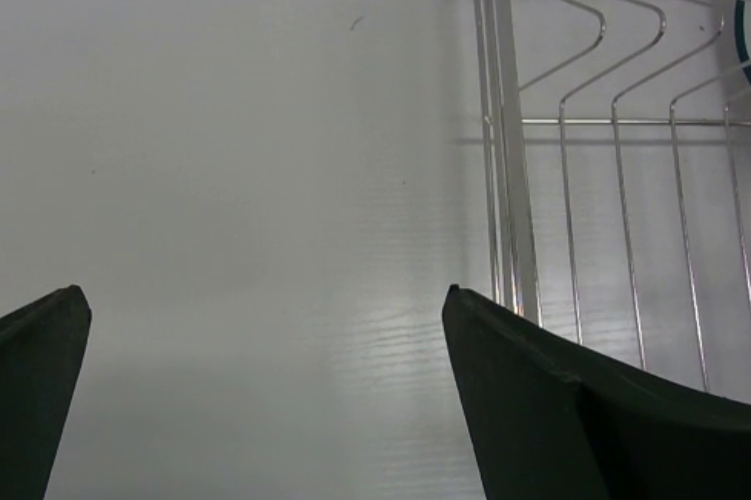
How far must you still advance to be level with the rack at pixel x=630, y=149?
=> Only counting the approach direction, the rack at pixel x=630, y=149 is forward of the fingertip plane by 0.175 m.
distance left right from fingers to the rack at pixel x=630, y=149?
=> To line the gripper up with the rack at pixel x=630, y=149, it needs to move 0.206 m right.
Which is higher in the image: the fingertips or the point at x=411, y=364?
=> In the image, the fingertips appear higher than the point at x=411, y=364.
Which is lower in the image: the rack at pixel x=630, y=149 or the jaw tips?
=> The jaw tips are lower in the image.
